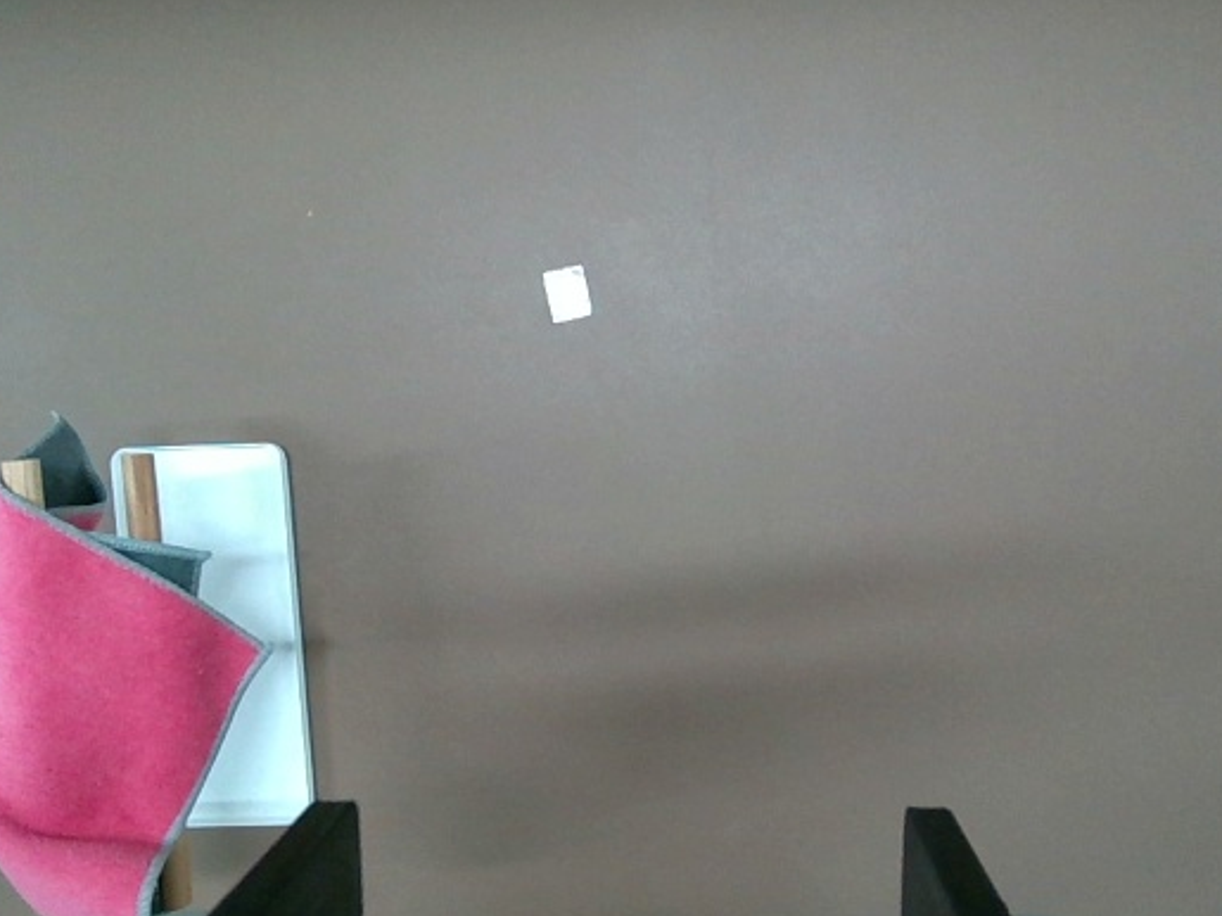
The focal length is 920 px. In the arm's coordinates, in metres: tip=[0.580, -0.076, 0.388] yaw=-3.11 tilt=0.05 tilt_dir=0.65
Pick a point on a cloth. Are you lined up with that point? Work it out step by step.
Cloth: at (107, 679)
Where the gripper would land: (702, 502)
Gap right in the picture ≈ -0.290 m
Gap up in the picture ≈ -0.065 m
Picture right, in the arm's axes = (cos(yaw), sin(yaw)) = (cos(-3.11), sin(-3.11)) = (-1.000, -0.032)
Picture up, in the arm's axes = (-sin(yaw), cos(yaw)) = (0.032, -1.000)
Move = gap right * picture right + gap up * picture up = -0.290 * (-1.000, -0.032) + (-0.065) * (0.032, -1.000) = (0.288, 0.074) m
Target = tip + move = (0.580, -0.076) + (0.288, 0.074) = (0.868, -0.002) m
Distance to move = sqrt(0.288^2 + 0.074^2) = 0.297 m
Lined up (within 0.02 m)? 0.297 >= 0.02, so no
